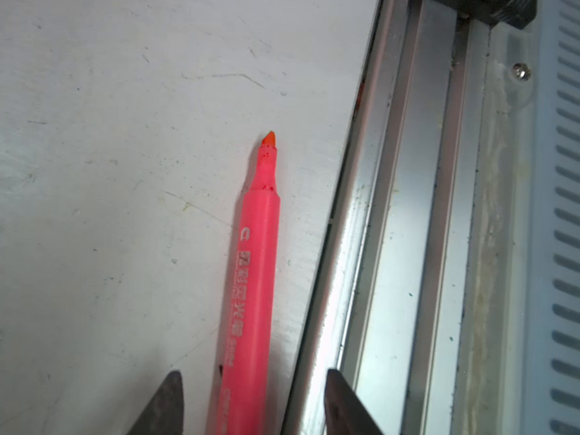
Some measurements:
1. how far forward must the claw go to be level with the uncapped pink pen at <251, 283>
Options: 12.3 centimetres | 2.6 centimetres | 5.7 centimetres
2.6 centimetres
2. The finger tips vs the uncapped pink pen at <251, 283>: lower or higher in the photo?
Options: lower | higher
lower
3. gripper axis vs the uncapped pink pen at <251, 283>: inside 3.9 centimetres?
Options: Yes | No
Yes
